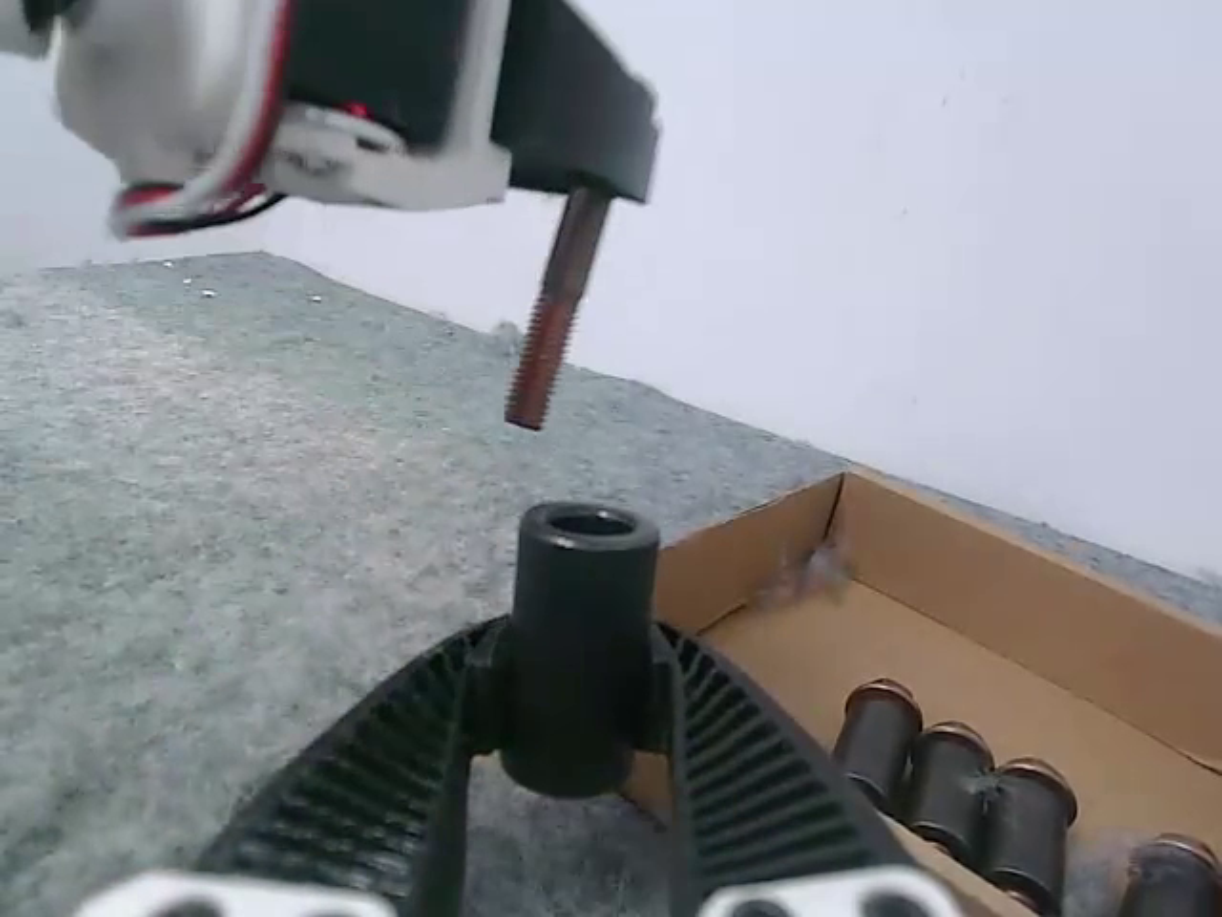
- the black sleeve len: 39 mm.
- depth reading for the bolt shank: 164 mm.
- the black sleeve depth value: 109 mm.
